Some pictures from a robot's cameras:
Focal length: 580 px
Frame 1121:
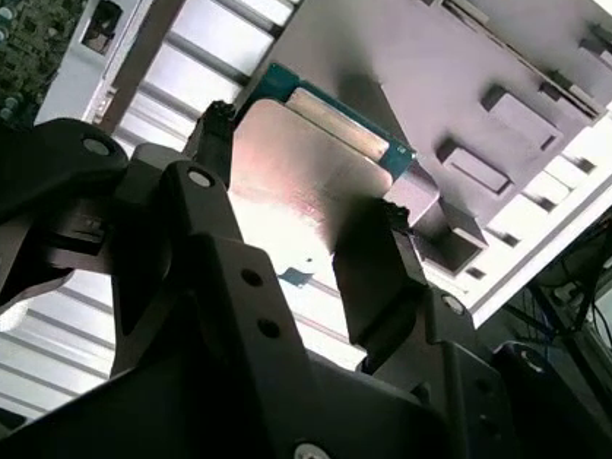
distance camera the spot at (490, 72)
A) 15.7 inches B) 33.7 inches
A
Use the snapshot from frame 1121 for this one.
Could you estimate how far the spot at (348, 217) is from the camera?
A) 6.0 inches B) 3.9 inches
A
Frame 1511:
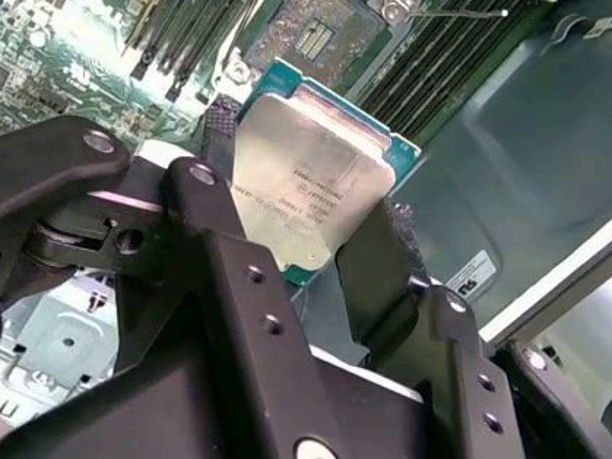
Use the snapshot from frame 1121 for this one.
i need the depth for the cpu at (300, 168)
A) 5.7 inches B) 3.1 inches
A
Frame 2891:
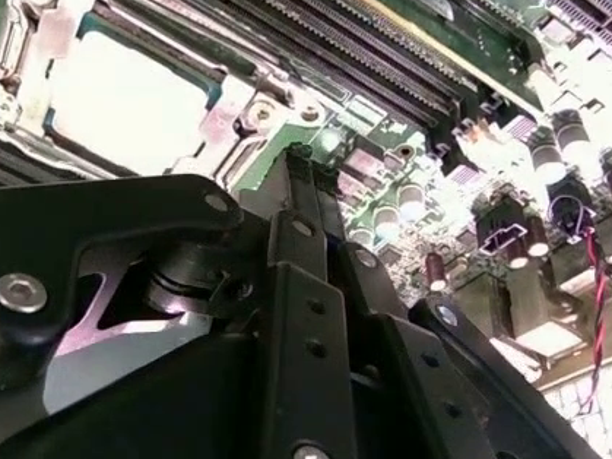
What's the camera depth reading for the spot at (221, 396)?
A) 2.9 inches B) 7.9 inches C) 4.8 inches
A
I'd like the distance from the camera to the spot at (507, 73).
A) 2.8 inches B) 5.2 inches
B
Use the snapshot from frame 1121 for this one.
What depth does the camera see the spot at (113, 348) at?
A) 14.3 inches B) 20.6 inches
B
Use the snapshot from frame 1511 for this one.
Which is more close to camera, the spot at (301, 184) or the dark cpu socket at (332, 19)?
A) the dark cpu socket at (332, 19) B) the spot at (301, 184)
B
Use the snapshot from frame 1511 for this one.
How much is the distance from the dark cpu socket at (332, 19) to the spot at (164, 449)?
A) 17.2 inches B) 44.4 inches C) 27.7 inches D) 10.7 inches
D
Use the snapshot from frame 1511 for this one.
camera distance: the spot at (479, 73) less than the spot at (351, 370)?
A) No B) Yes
A
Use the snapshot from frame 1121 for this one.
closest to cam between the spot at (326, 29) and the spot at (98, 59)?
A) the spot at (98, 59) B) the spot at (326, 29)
A
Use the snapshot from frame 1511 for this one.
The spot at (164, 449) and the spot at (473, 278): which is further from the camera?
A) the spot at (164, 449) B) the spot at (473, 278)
B
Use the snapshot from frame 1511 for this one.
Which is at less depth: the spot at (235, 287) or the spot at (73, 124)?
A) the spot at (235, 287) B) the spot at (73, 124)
A
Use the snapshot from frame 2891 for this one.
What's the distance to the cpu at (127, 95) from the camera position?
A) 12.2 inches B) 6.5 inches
B
